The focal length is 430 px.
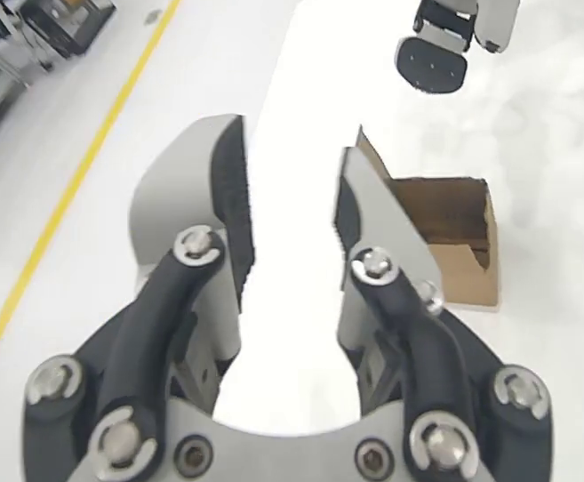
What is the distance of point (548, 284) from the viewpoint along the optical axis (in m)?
0.376

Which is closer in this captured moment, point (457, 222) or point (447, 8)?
point (447, 8)

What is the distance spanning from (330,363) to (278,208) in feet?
0.649

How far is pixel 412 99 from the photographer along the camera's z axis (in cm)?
52.1

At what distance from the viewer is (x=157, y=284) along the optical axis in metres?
0.080

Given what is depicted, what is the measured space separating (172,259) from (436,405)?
5.1 centimetres

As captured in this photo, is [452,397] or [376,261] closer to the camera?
[452,397]

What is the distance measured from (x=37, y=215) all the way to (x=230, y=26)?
4.375 feet

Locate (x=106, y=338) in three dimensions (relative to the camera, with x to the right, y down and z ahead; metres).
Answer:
(-0.036, 0.018, 0.084)

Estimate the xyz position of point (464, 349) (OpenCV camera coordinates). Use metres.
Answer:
(0.033, 0.021, 0.087)

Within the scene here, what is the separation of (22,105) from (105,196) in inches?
60.30

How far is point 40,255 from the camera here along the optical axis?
1.854 meters

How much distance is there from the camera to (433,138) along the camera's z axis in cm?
48.4

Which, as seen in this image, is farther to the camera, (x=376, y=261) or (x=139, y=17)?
(x=139, y=17)

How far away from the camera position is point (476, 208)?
371mm

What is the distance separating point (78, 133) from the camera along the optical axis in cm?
218.9

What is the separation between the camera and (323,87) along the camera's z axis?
1.963ft
